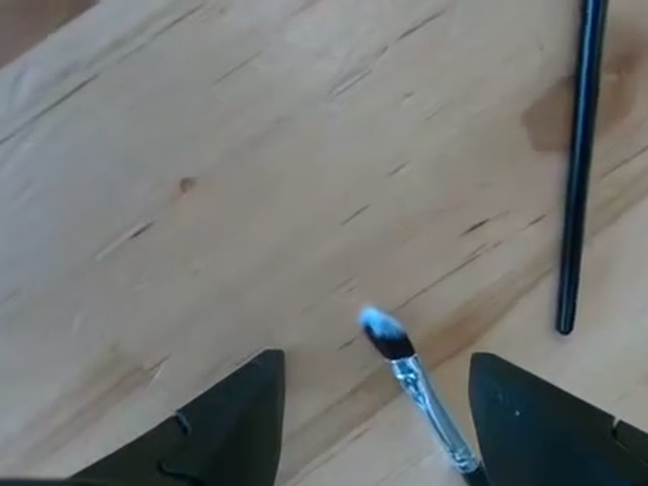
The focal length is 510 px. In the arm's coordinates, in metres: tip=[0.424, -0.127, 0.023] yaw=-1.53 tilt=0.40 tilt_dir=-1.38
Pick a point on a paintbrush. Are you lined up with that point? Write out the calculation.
Paintbrush: at (417, 388)
Where the gripper would land: (361, 365)
Error right in the image ≈ 0.015 m
Error up in the image ≈ -0.009 m
Image right, in the arm's axes = (cos(yaw), sin(yaw)) = (cos(-1.53), sin(-1.53)) = (0.041, -0.999)
Image up, in the arm's axes = (-sin(yaw), cos(yaw)) = (0.999, 0.041)
Move = error right * image right + error up * image up = 0.015 * (0.041, -0.999) + (-0.009) * (0.999, 0.041) = (-0.008, -0.015) m
Goal = tip + move = (0.424, -0.127) + (-0.008, -0.015) = (0.416, -0.142) m
Distance to move = sqrt((-0.008)^2 + (-0.015)^2) = 0.017 m
Lined up (within 0.02 m)? 0.017 < 0.02, so yes
